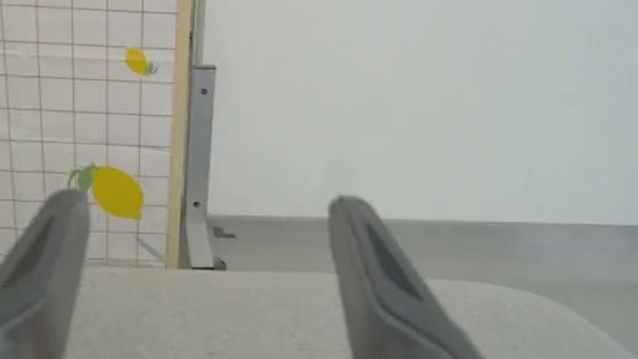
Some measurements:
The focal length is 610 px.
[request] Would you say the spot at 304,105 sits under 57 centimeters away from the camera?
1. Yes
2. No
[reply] 2. No
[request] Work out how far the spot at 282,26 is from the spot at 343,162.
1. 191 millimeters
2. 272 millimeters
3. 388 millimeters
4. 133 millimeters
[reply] 2. 272 millimeters
